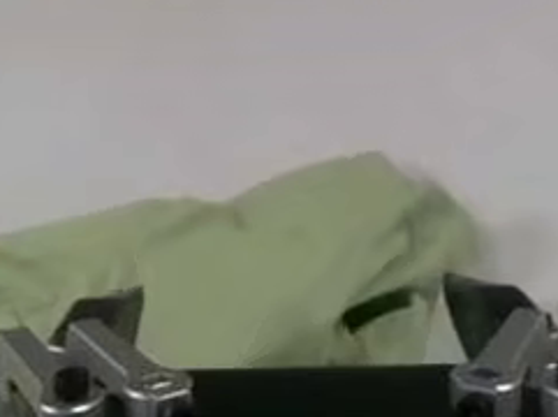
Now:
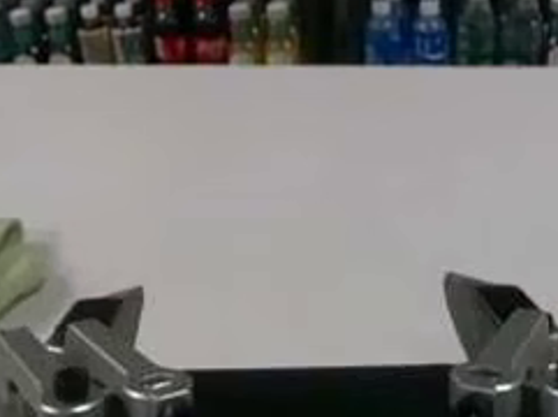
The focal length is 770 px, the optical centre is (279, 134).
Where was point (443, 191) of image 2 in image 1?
[410, 89]
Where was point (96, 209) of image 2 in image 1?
[56, 131]
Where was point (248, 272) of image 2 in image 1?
[216, 178]
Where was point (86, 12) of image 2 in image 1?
out of view
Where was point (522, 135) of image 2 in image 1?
[487, 31]
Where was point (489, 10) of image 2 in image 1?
out of view
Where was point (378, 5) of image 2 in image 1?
out of view
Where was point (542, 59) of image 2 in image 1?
out of view
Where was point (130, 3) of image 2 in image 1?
out of view
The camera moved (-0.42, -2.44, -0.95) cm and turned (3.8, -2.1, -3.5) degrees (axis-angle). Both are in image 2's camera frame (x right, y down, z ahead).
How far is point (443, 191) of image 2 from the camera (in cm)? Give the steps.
In image 1: (410, 89)
Lens distortion: small
With the camera's turn undone = (410, 89) rotated by (-3.8, 2.1, 3.5) degrees = (440, 149)
Disparity in y = 149 − 191 = -42 px
Pixels from centre = 149 − 134 = 15 px
Depth = (focal length × move down − pixels from centre × move ahead) ÷ disparity = (770 × (-2.44) − 15 × (-0.95)) ÷ (-42) = (-1878.8 − (-14.25)) ÷ (-42) = -1864.55 ÷ (-42) = 44.4 cm
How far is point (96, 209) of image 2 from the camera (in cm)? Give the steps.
In image 1: (56, 131)
Lens distortion: small
With the camera's turn undone = (56, 131) rotated by (-3.8, 2.1, 3.5) degrees = (85, 169)
Disparity in y = 169 − 209 = -40 px
Pixels from centre = 169 − 134 = 35 px
Depth = (focal length × move down − pixels from centre × move ahead) ÷ disparity = (770 × (-2.44) − 35 × (-0.95)) ÷ (-40) = (-1878.8 − (-33.25)) ÷ (-40) = -1845.55 ÷ (-40) = 46.1 cm
